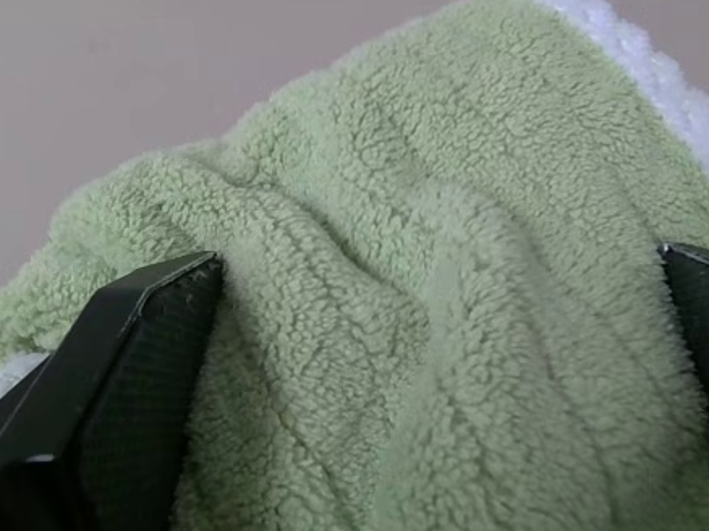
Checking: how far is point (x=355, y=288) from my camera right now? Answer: About 3.6 in.
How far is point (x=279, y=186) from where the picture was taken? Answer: It's roughly 4.4 in from the lens.
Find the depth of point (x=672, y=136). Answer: Maybe 4.1 in.
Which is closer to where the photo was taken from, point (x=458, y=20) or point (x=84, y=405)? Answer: I'd say point (x=84, y=405).
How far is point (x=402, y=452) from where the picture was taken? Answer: The depth is 2.9 in.
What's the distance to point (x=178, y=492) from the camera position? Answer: Depth: 3.2 in.
